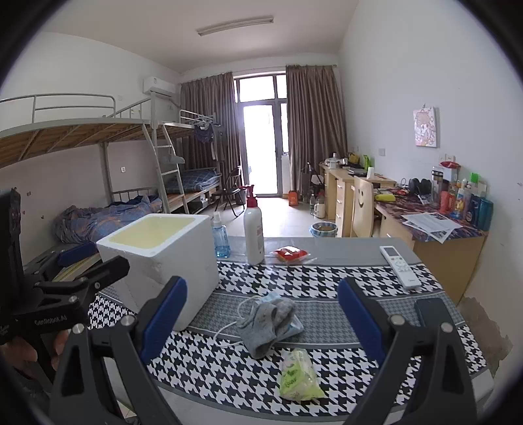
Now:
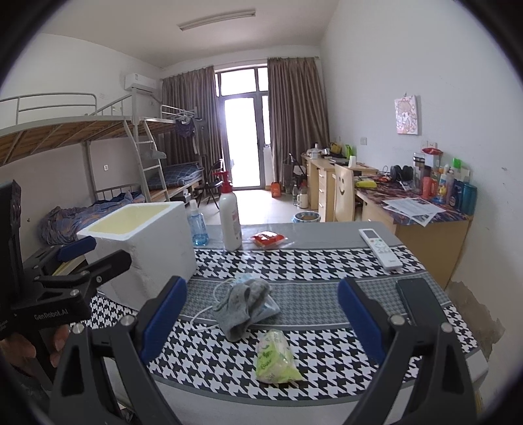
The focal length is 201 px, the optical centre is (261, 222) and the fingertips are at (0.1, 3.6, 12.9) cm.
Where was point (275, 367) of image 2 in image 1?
[301, 386]
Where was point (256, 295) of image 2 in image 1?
[283, 315]
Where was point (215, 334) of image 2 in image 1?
[238, 350]
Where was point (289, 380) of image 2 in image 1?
[312, 398]
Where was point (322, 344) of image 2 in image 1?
[343, 363]
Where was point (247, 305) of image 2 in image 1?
[274, 324]
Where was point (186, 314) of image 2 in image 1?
[209, 328]
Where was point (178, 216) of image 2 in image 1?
[204, 232]
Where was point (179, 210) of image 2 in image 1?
[205, 225]
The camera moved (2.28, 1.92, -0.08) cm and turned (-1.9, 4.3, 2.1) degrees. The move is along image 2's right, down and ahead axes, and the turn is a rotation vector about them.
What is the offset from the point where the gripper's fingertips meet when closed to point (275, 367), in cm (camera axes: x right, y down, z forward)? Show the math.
In image 1: (301, 386)
Lens distortion: too large to triangulate
Depth ~ 18.1 cm
Right of the camera ~ 1.6 cm
Down from the camera ~ 16.2 cm
From the fingertips = (right, down, depth) - fingertips = (1.6, 16.2, 18.1) - (0.1, 3.6, 12.9) = (1.5, 12.6, 5.2) cm
Between the fingers? no
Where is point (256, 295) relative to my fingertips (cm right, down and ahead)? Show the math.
In image 1: (283, 315)
Lens distortion: too large to triangulate
Depth ~ 26.0 cm
Right of the camera ~ -0.8 cm
Down from the camera ~ 9.9 cm
From the fingertips = (right, down, depth) - fingertips = (-0.8, 9.9, 26.0) - (0.1, 3.6, 12.9) = (-0.9, 6.3, 13.1) cm
Between the fingers? no
